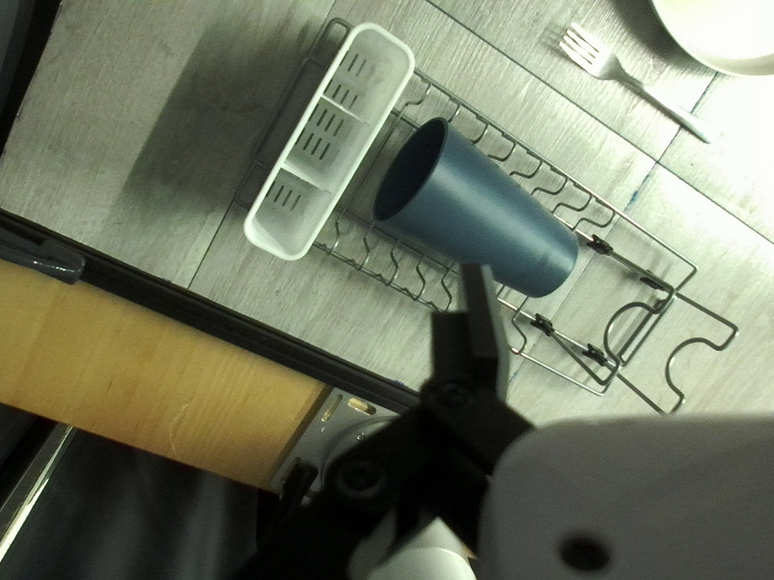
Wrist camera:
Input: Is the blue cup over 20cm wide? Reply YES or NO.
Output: NO
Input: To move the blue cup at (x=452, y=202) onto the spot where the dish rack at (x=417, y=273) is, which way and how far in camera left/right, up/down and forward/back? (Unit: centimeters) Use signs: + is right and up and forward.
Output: -2.5, -4.5, +11.5
